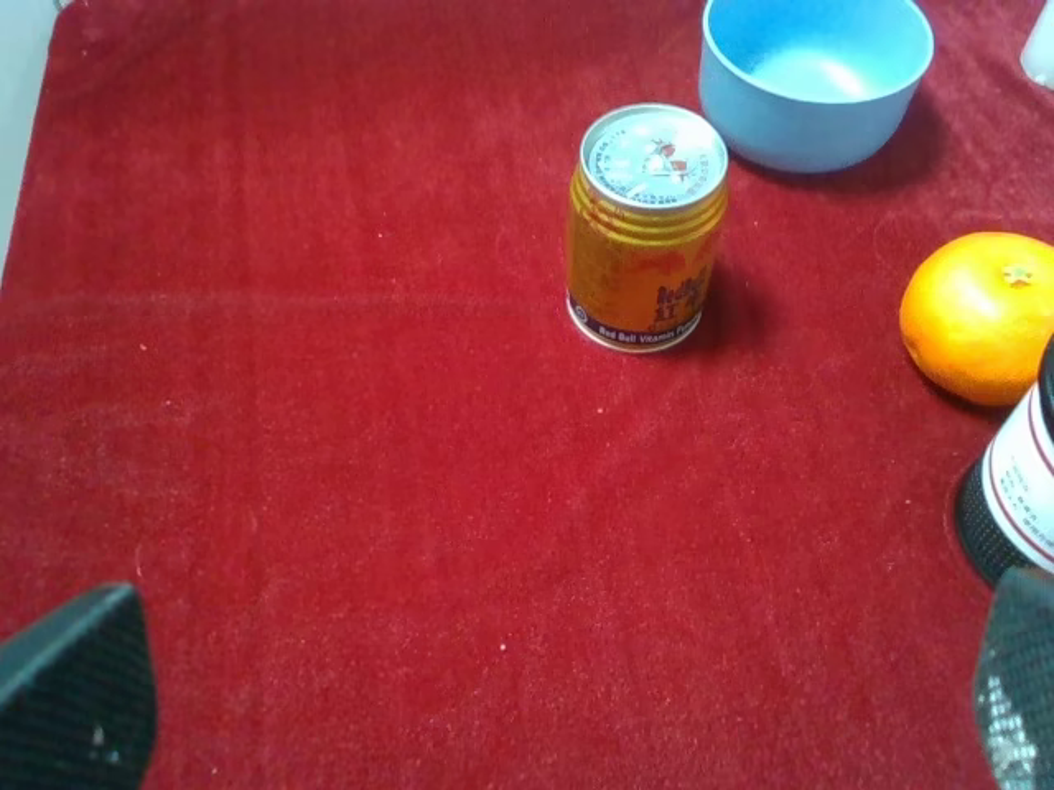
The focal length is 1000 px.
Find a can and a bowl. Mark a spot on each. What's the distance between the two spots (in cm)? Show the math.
Can: at (649, 181), depth ≈ 39.9 cm
Bowl: at (807, 81), depth ≈ 55.8 cm
Difference across the image ≈ 13.8 cm
Depth difference = 55.8 − 39.9 = 15.9 cm
Total distance = √(difference across the image² + depth difference²) = √(13.8² + 15.9²) = 21.1 cm
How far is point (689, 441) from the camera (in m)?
0.432
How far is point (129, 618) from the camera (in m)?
0.103
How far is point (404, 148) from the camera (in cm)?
53.2
